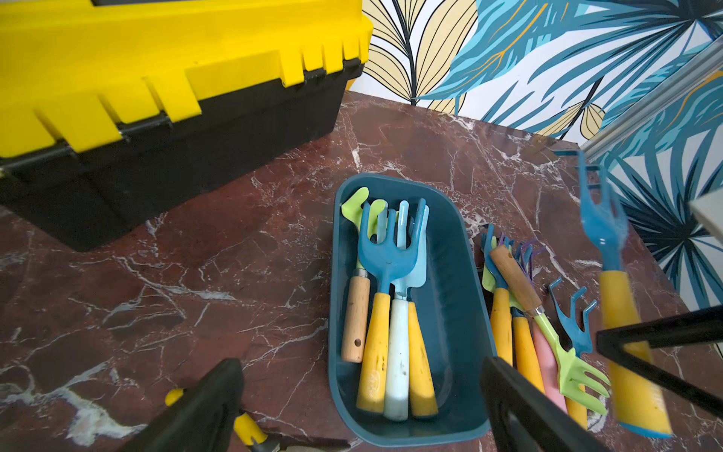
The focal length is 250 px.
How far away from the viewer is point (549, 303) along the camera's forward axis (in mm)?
388

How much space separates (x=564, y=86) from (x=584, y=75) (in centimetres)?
3.7

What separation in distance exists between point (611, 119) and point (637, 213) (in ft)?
0.73

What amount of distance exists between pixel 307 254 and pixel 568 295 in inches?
16.38

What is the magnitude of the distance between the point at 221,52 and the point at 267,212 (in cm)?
16.4

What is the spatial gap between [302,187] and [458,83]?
38.2 cm

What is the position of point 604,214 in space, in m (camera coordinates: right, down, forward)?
(0.203, -0.008, 0.211)

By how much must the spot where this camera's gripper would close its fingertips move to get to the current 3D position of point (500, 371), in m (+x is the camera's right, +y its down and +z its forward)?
(0.046, -0.005, -0.012)

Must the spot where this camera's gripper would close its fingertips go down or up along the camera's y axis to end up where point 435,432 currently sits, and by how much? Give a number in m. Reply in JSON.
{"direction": "down", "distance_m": 0.106}

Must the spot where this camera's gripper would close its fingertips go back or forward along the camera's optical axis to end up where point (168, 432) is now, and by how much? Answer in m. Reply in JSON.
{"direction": "back", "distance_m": 0.034}

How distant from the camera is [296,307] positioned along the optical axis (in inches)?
10.75

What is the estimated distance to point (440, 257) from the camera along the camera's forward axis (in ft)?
1.12

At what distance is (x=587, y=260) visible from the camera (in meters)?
0.46

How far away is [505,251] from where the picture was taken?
32.4cm

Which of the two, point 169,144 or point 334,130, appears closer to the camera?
point 169,144

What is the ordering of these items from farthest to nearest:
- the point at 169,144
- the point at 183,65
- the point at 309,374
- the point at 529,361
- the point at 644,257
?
the point at 644,257 → the point at 529,361 → the point at 309,374 → the point at 169,144 → the point at 183,65

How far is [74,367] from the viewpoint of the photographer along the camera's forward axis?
0.20 metres

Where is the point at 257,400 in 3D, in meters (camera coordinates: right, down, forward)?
(-0.093, 0.147, 0.226)

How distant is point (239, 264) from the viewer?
0.906ft

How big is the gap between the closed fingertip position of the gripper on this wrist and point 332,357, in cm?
11.8

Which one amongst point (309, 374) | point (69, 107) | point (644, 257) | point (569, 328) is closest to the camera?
point (69, 107)

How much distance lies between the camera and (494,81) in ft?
1.67

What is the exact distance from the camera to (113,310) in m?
0.23

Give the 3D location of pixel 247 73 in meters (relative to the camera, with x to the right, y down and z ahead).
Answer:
(-0.093, -0.117, 0.209)

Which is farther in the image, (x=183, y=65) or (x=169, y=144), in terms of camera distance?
(x=169, y=144)

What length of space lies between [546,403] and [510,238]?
41.3 centimetres
